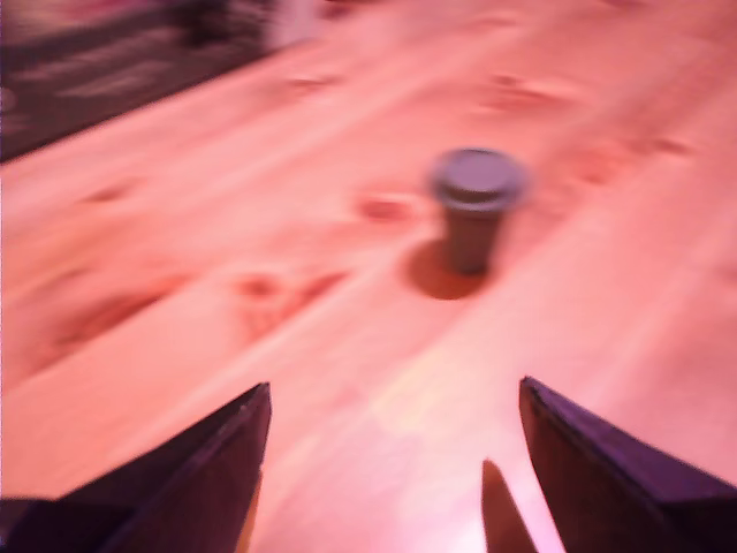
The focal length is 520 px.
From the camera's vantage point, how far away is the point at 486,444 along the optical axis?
153mm

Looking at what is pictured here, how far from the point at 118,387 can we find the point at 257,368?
46 mm

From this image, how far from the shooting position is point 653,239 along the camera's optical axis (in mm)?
213

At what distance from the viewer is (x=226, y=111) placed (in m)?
0.318

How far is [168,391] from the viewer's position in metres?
0.174

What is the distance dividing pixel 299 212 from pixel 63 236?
0.107 meters

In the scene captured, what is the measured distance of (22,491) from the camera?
0.152 metres

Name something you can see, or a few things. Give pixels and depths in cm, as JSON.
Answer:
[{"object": "coffee capsule", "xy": [475, 220], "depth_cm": 17.8}]

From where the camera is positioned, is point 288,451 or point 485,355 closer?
point 288,451

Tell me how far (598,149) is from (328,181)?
135mm

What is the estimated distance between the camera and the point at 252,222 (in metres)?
0.236

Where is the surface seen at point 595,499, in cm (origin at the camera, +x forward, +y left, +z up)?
(9.3, -4.1, -4.0)

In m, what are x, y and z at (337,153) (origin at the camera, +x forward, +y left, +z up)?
(0.275, 0.015, 0.065)

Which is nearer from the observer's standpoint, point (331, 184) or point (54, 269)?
point (54, 269)

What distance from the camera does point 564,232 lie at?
0.718 ft

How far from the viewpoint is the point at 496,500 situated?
142mm

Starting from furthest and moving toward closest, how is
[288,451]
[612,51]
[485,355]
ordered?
[612,51] > [485,355] > [288,451]

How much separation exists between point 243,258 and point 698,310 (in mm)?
173
